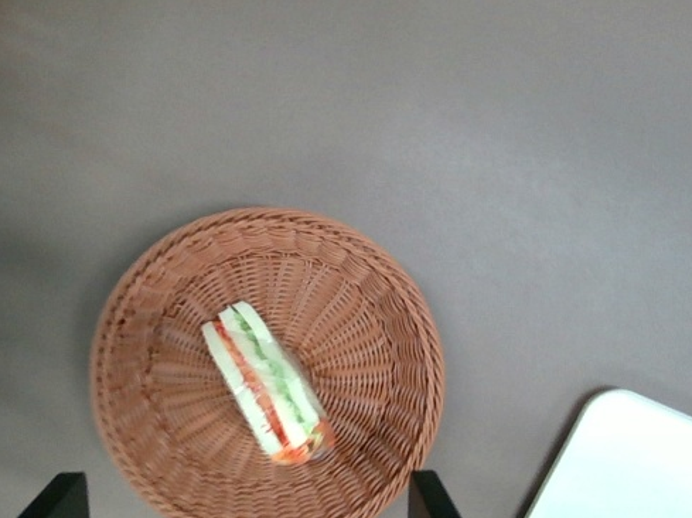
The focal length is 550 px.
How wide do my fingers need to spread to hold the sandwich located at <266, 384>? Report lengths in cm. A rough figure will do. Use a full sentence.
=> The width of the sandwich located at <266, 384> is 5 cm.
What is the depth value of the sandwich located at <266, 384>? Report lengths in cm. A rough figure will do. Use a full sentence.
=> The sandwich located at <266, 384> has a depth from the camera of 41 cm.
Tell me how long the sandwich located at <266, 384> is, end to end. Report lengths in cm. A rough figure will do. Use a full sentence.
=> At its longest, the sandwich located at <266, 384> measures roughly 14 cm.
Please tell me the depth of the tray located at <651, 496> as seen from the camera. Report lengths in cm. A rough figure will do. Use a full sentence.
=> Seen from the camera, the tray located at <651, 496> lies at a depth of 53 cm.
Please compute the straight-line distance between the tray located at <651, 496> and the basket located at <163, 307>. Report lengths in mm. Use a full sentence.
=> The estimated distance from the basket located at <163, 307> to the tray located at <651, 496> is 499 mm.
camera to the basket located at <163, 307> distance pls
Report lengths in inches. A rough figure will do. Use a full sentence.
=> The z-distance from the camera to the basket located at <163, 307> is 19 in.
